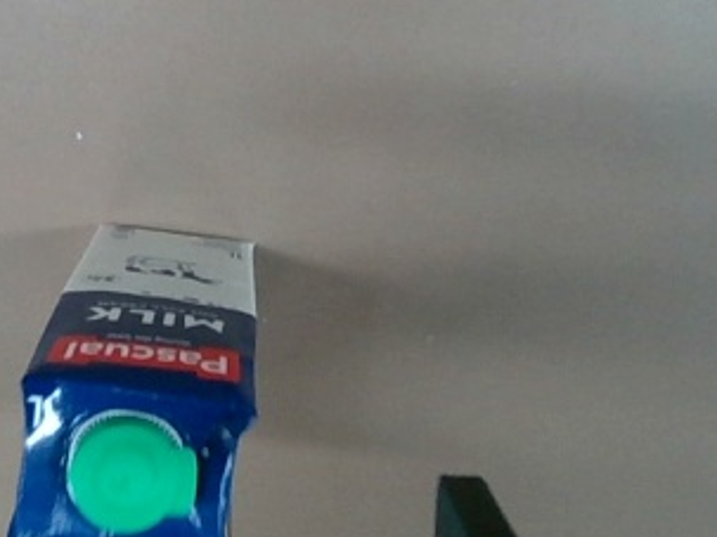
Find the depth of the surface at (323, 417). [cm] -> The depth is 47.9 centimeters.
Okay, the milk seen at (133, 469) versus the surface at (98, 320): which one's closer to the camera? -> The closer one is the milk seen at (133, 469).
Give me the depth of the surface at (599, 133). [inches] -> About 18.0 inches.
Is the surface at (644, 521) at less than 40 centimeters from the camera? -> Nope.
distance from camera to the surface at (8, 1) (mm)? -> The surface at (8, 1) sits about 397 millimeters away.
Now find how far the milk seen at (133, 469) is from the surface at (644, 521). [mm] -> I get 348 millimeters.
